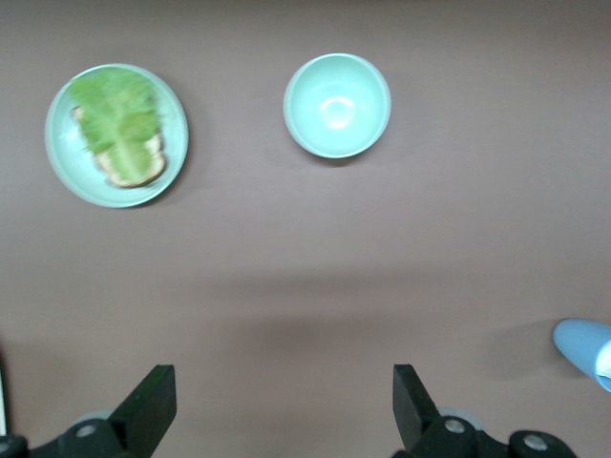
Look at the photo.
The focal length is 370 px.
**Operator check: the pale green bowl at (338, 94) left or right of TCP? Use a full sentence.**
To line up with the pale green bowl at (338, 94), the gripper must shift right.

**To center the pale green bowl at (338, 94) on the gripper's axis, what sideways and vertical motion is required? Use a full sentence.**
The in-plane displacement from the gripper axis to the pale green bowl at (338, 94) amounts to 5.2 cm right and 22.6 cm up.

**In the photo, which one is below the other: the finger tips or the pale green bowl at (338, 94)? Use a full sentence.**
In the photo, the finger tips are below the pale green bowl at (338, 94).

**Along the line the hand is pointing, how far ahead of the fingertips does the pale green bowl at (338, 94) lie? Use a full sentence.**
Depth-wise, along the approach, the pale green bowl at (338, 94) lies in front of the fingers by 38.1 cm.

